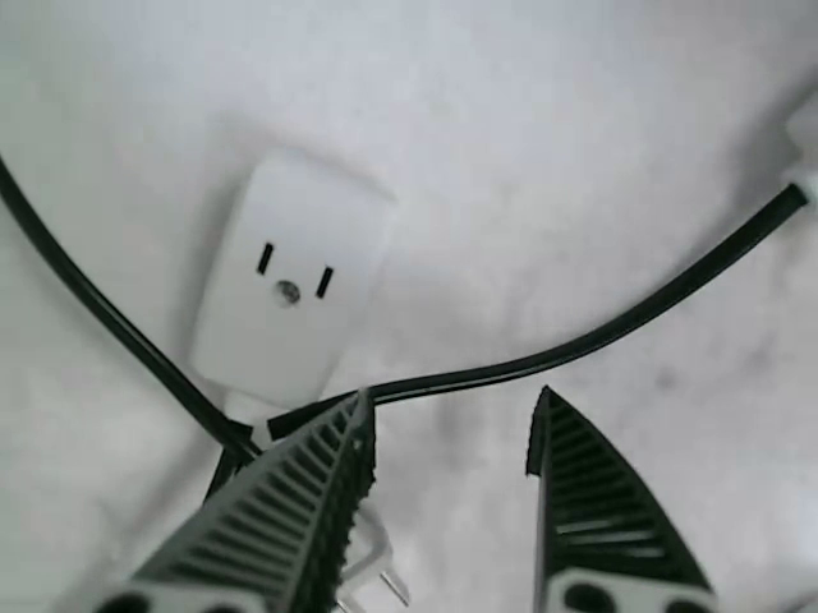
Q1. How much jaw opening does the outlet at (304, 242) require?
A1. 3.0cm

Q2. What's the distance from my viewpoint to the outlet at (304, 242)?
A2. 11.0cm

